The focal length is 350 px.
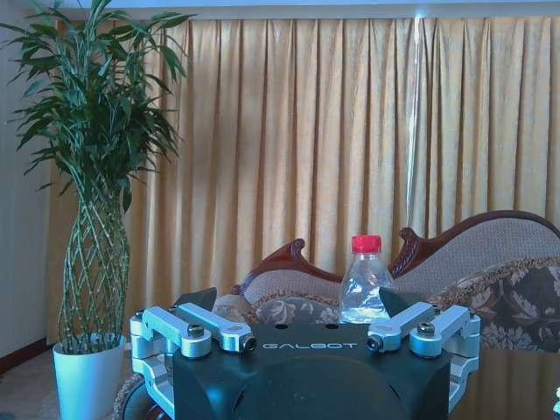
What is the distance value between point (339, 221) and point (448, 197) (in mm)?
746

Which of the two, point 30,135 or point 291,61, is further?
point 291,61

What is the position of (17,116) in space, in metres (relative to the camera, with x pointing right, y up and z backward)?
(-1.671, 0.619, -2.157)

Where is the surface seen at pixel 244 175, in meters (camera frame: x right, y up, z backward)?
(-0.259, 0.270, -2.377)

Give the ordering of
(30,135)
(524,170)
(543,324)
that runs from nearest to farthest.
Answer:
1. (543,324)
2. (30,135)
3. (524,170)

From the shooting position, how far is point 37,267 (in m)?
2.36

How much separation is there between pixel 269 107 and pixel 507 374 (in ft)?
7.02

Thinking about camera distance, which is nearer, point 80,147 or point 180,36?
point 80,147

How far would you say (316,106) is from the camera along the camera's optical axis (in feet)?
7.66

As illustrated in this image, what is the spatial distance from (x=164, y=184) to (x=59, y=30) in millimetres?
1337

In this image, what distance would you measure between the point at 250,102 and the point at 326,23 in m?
0.75

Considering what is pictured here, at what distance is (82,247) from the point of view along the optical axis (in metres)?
1.65

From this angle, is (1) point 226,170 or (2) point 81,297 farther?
(1) point 226,170

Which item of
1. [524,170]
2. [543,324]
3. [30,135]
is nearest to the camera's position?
[543,324]

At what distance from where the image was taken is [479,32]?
229.4 cm

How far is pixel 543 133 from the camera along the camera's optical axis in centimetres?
224.7

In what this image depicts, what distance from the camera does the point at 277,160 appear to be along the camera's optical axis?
2357 mm

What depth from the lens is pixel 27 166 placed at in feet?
7.33

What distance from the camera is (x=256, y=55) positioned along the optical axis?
2.36m

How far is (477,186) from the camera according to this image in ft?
7.51

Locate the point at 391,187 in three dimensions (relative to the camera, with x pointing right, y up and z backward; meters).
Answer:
(0.718, 0.177, -2.265)

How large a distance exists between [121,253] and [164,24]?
4.014 ft

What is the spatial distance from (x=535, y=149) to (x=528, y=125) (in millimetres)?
165
